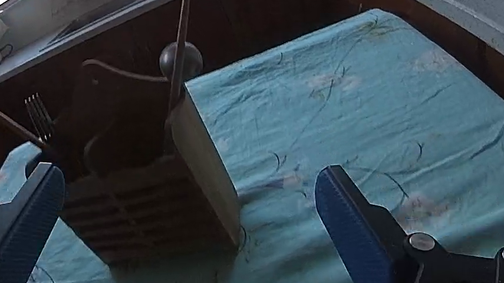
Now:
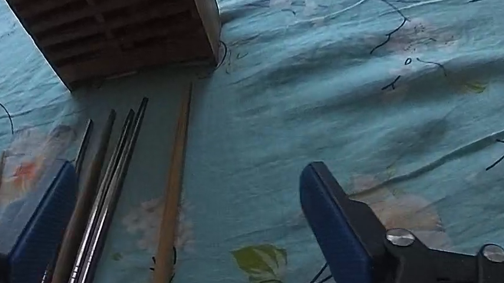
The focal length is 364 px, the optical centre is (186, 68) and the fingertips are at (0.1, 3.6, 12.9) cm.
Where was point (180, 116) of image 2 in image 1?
out of view
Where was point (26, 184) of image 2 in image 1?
out of view
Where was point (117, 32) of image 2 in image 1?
[147, 232]
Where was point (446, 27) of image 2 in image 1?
[442, 197]
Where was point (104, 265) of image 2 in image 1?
out of view
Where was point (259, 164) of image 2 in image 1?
out of view
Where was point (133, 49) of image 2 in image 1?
[163, 243]
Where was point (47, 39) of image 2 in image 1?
[86, 232]
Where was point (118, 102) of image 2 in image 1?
out of view
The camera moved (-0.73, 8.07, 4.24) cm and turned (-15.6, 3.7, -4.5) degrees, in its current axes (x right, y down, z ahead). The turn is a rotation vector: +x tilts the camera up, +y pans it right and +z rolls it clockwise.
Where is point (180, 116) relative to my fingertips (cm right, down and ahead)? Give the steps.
Same point in image 1: out of view, so can't triangulate
Depth ≈ 24.2 cm
Right of the camera = (x - centre x) * depth / focal length = (180 - 186) * 24.2 / 364 = -0.4 cm
Down from the camera = (y - centre y) * depth / focal length = (116 - 68) * 24.2 / 364 = 3.2 cm
From the fingertips = (right, down, depth) - fingertips = (-0.4, 3.2, 24.2) - (0.1, 3.6, 12.9) = (-0.5, -0.4, 11.3) cm
Would closing now pinch that exact spot? no
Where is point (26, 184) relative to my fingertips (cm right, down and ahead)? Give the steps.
Same point in image 1: out of view, so can't triangulate
Depth ≈ 24.1 cm
Right of the camera ≈ -11.9 cm
Down from the camera ≈ 8.6 cm
From the fingertips = (right, down, depth) - fingertips = (-11.9, 8.6, 24.1) - (0.1, 3.6, 12.9) = (-12.0, 5.0, 11.2) cm
Would closing now pinch that exact spot? no
